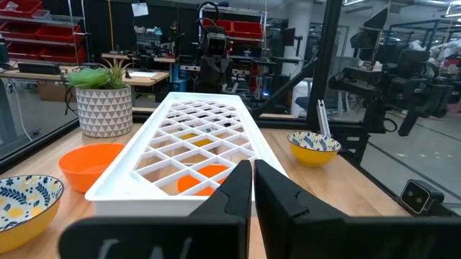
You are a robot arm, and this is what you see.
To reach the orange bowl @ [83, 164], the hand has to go left.
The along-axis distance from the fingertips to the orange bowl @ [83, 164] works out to 286 mm.
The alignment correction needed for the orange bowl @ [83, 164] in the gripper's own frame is 288 mm to the left and 148 mm down.
